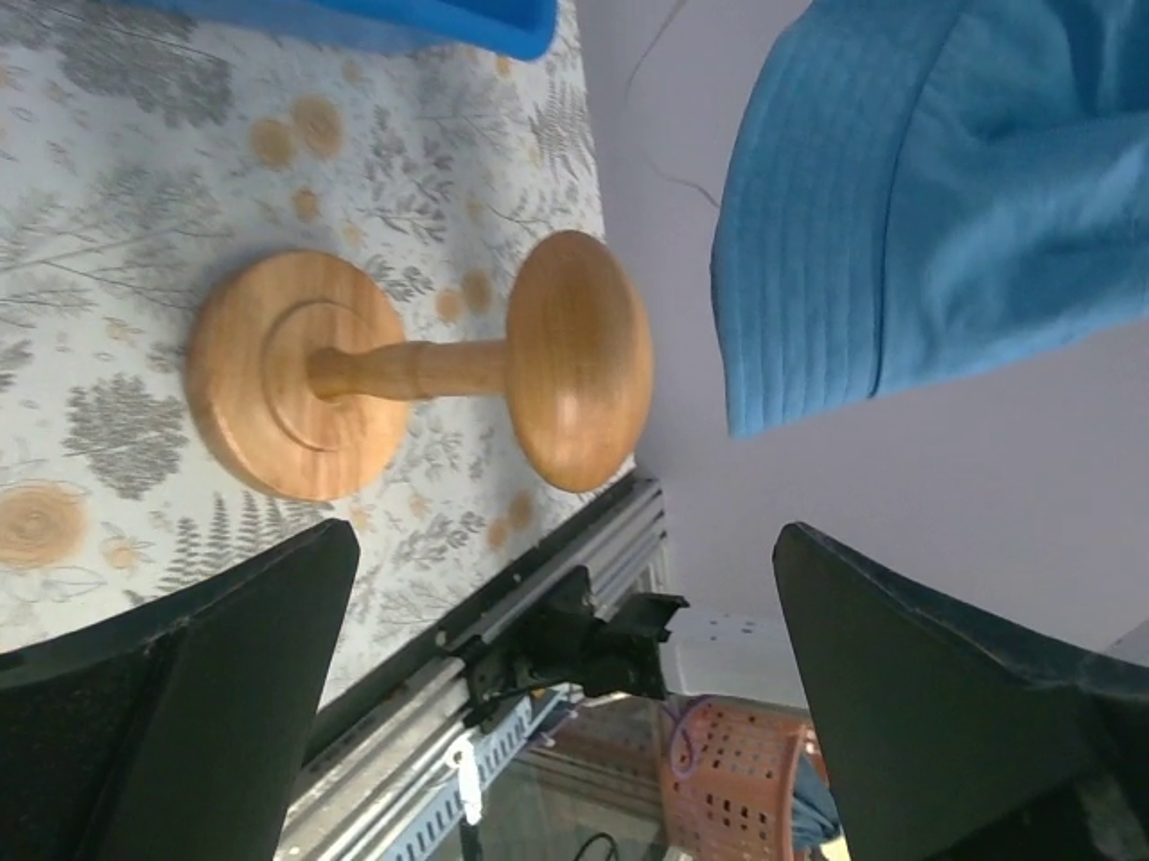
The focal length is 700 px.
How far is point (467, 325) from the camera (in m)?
0.582
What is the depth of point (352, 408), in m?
0.443
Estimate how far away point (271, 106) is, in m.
0.421
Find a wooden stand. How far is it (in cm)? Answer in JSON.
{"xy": [306, 372], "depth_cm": 41.3}
